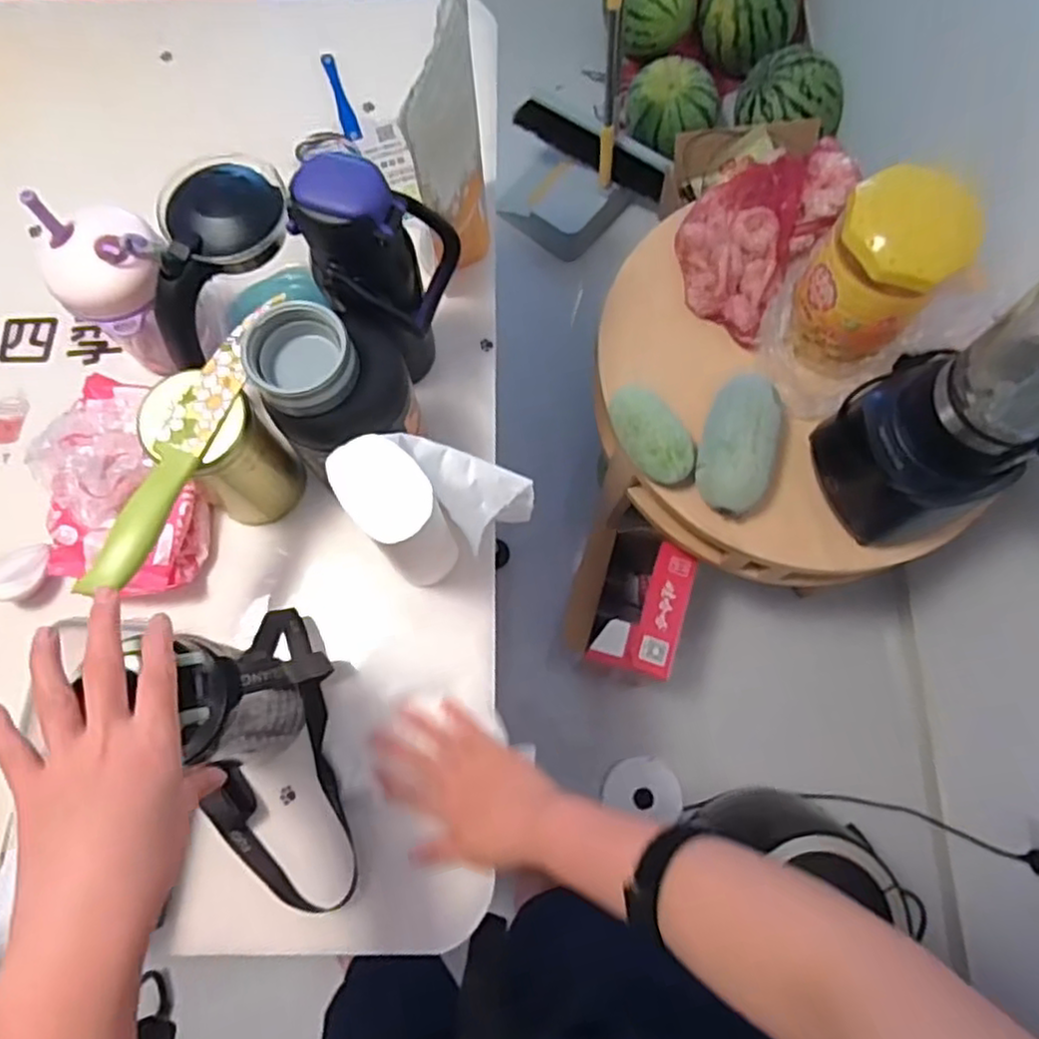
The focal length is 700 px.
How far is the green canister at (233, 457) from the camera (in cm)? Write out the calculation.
Opposite edges: (150, 390), (299, 503)
Physical size ≈ 15.7 cm
Size in the image = √((299 − 150)² + (503 − 390)²) = 187 px
Distance = focal length × physical size ÷ size in the image = 700 × 15.7 ÷ 187 = 58.8 cm
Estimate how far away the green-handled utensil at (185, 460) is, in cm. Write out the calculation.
Opposite edges: (261, 306), (98, 592)
Physical size ≈ 23.8 cm
Size in the image = √((261 − 98)² + (592 − 306)²) = 329 px
Distance = focal length × physical size ÷ size in the image = 700 × 23.8 ÷ 329 = 50.6 cm
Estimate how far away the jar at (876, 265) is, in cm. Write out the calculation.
Opposite edges: (793, 351), (966, 181)
Physical size ≈ 30.0 cm
Size in the image = √((966 − 793)² + (351 − 181)²) = 243 px
Distance = focal length × physical size ÷ size in the image = 700 × 30.0 ÷ 243 = 86.4 cm
